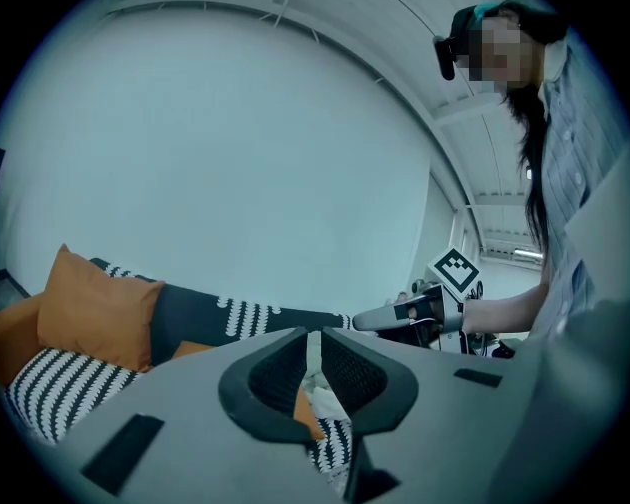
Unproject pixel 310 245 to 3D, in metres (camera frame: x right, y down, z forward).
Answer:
(-0.025, -0.036, 0.834)

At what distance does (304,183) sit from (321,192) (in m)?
0.110

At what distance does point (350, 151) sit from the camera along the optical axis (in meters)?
0.878

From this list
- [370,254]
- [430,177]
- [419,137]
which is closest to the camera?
[370,254]

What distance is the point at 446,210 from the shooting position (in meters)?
1.887

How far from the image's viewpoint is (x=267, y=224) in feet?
2.371

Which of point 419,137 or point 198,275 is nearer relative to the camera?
point 198,275

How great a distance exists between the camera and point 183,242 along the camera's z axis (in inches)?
22.04

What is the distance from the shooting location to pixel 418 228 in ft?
4.235

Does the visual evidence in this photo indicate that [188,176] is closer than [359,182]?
Yes

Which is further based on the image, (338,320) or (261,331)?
(338,320)

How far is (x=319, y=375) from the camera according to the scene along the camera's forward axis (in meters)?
0.557

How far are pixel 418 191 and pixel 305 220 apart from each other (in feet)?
3.983

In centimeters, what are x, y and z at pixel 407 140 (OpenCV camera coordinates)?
(88.8, -107.6, 112.7)

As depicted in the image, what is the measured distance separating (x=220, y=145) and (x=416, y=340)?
0.984 metres

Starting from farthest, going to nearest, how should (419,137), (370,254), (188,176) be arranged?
(419,137)
(370,254)
(188,176)

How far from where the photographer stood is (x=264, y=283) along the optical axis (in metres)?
0.744

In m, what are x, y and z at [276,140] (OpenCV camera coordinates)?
(-0.203, -0.592, 0.683)

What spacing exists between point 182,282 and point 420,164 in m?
2.103

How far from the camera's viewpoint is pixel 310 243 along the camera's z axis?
83.3cm

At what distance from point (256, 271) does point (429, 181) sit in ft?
7.215

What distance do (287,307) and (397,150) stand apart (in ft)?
4.909

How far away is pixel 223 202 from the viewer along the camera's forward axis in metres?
0.623
